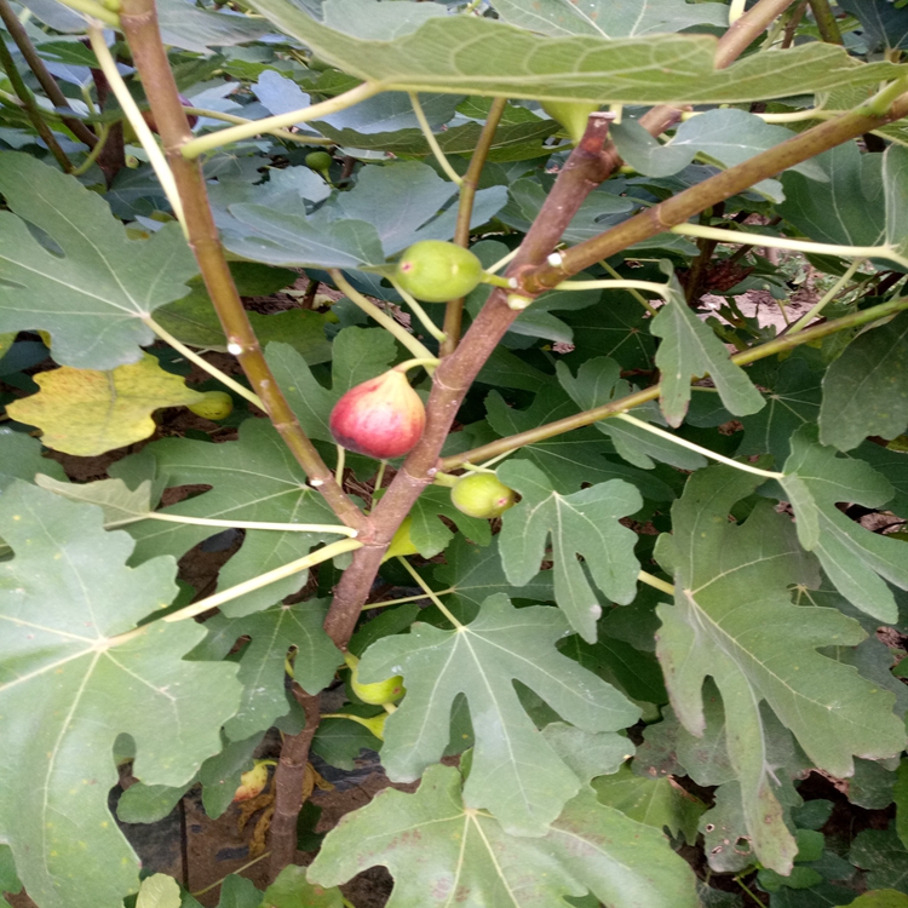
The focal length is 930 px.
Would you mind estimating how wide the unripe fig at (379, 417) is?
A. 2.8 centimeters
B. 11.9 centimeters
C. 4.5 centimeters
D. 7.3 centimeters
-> C
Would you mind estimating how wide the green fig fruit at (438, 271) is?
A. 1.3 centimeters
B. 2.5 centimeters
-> B
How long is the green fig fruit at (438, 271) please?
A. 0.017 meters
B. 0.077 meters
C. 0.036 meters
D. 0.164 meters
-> C
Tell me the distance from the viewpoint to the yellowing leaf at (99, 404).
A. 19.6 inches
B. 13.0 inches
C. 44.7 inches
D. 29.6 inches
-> A
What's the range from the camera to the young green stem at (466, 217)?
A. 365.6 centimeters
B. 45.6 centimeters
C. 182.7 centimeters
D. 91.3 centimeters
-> B
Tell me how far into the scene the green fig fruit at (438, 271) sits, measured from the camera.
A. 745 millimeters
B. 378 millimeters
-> B
